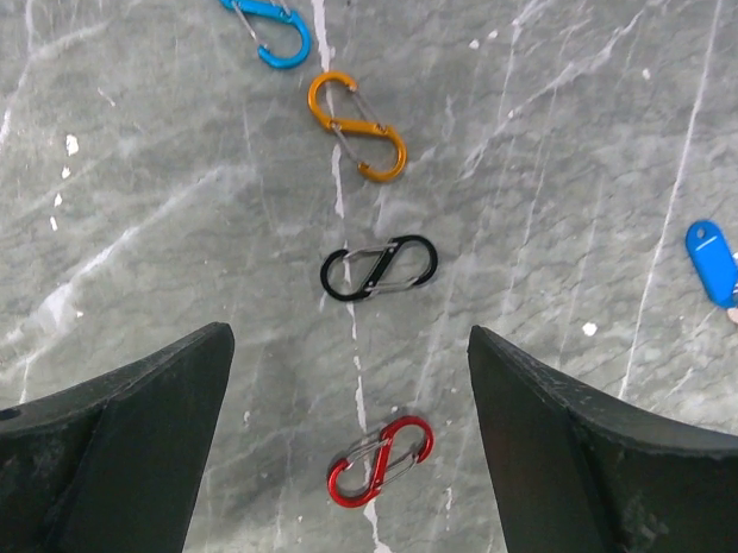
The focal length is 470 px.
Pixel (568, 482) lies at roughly 7.3 cm from the camera.
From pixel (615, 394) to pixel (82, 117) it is 26.8 cm.
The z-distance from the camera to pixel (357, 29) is 19.9 cm.
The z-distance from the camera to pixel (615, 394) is 23.2 cm.
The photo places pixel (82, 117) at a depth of 17.6 cm.
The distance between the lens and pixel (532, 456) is 8.8 cm.
